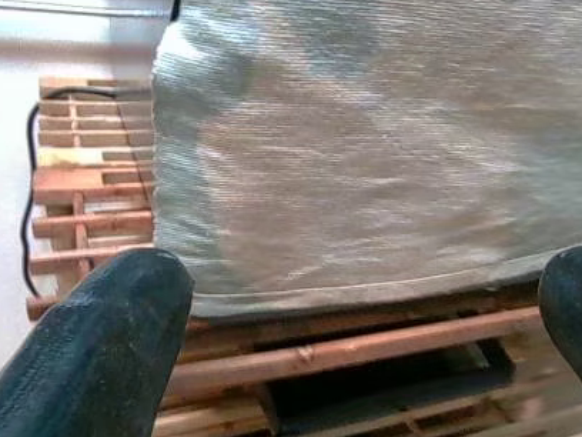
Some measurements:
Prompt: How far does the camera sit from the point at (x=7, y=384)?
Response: Estimated at 6.1 centimetres.

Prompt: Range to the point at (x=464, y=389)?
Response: It's about 54.5 centimetres away.

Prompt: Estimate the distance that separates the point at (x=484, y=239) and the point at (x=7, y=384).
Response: Looks like 30.5 centimetres.

